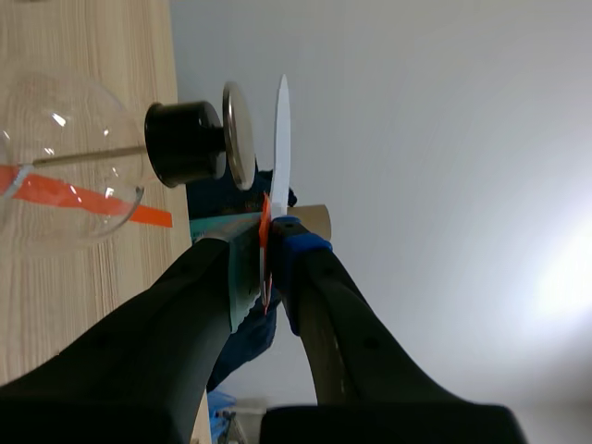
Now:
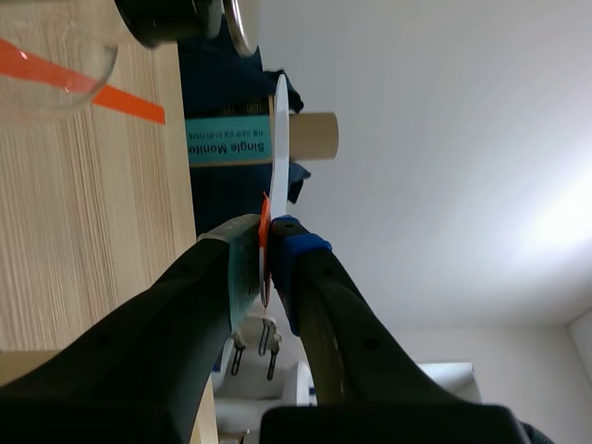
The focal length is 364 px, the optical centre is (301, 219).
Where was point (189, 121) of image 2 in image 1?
[193, 221]
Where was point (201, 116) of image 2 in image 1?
[203, 216]
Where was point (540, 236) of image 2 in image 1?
[545, 303]
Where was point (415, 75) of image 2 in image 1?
[397, 162]
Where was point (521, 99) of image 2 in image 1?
[497, 175]
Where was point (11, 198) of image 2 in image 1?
[42, 307]
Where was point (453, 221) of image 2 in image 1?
[455, 295]
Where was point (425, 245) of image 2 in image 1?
[431, 322]
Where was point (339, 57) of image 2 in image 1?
[326, 152]
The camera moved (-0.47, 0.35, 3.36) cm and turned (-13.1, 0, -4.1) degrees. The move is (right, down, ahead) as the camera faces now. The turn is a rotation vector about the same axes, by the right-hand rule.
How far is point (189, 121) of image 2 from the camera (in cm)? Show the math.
Match in image 1: (193, 221)
Lens distortion: small
Corrected for the turn = (193, 221) rotated by (13.1, 0, 4.1) degrees = (193, 128)
Shift in y = 128 − 121 = 7 px, too small to triangulate
Depth by eye ≈ 52.6 cm
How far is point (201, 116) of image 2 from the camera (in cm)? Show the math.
Match in image 1: (203, 216)
Lens distortion: small
Corrected for the turn = (203, 216) rotated by (13.1, 0, 4.1) degrees = (203, 124)
Shift in y = 124 − 116 = 8 px, too small to triangulate
Depth by eye ≈ 52.6 cm
